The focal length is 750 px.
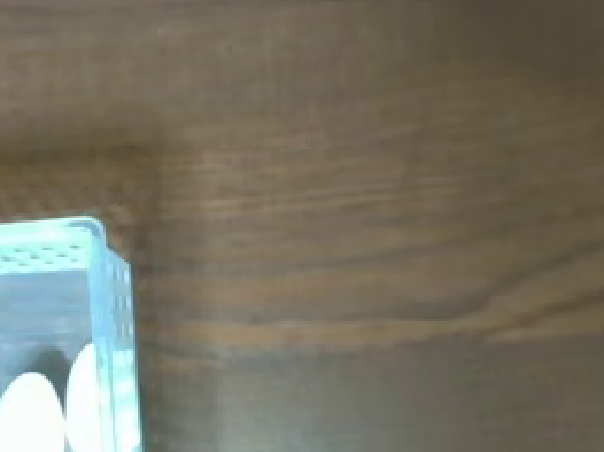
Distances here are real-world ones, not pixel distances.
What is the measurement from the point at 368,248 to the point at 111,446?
0.167 m

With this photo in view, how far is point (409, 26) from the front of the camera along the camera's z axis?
0.413m

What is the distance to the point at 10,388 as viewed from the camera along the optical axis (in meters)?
0.372

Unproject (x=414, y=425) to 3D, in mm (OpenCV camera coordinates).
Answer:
(59, 104, 383)

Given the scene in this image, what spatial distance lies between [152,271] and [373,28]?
0.585ft

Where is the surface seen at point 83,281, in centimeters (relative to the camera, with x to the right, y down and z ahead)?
(-11.6, 2.9, 39.5)

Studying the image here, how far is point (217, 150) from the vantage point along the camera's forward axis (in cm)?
40.6

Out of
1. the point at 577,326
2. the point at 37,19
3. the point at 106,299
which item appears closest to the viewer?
the point at 106,299

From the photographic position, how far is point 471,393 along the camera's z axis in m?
0.385

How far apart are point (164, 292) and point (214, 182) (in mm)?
65

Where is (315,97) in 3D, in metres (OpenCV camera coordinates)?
(0.007, -0.069, 0.409)

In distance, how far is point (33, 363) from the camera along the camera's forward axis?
0.389 m

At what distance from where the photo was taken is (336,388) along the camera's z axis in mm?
387

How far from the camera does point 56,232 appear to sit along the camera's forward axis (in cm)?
30.9

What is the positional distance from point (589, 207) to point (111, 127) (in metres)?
0.260

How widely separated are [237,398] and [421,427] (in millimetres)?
97

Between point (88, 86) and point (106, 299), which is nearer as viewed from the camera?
point (106, 299)

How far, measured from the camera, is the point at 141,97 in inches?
16.18

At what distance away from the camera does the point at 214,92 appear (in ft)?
1.347

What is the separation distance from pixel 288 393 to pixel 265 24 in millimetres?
201

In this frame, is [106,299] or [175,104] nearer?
[106,299]

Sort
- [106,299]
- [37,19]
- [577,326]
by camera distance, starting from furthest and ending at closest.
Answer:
[37,19]
[577,326]
[106,299]

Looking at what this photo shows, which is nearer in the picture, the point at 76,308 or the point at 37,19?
the point at 76,308
